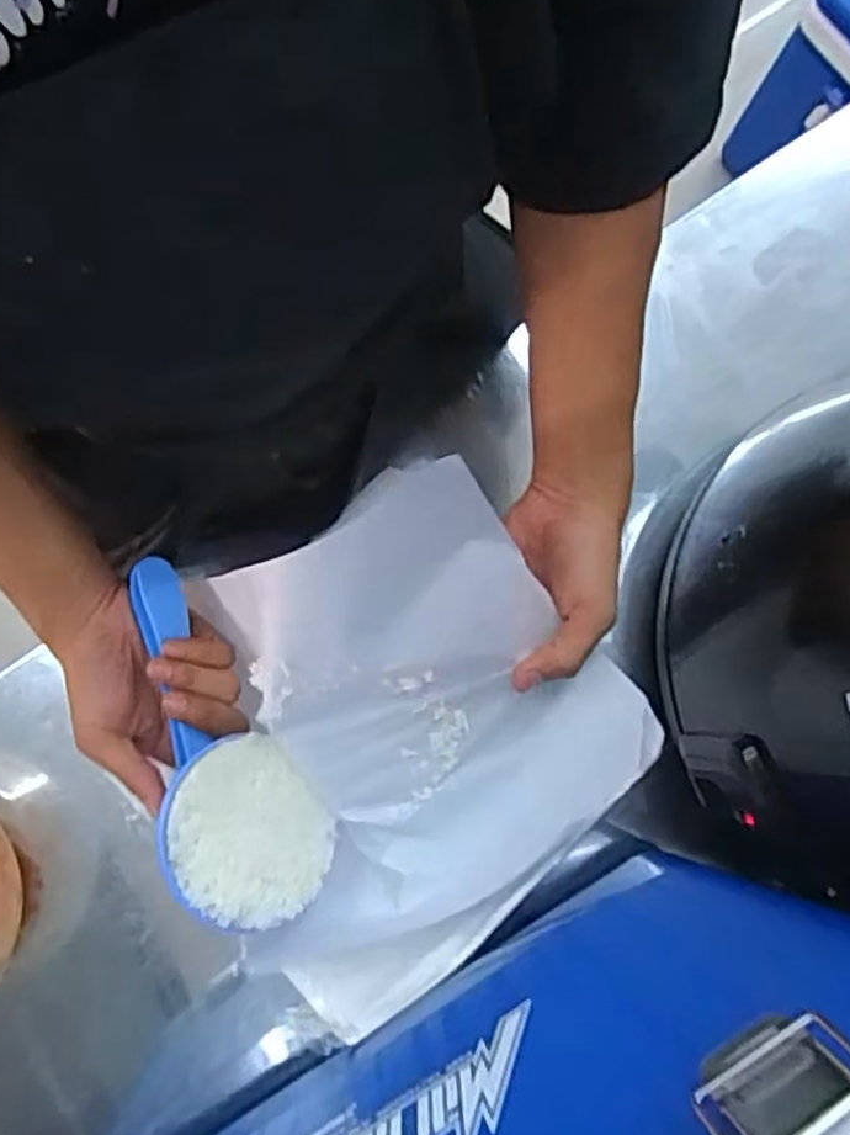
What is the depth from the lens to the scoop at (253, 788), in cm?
46.5
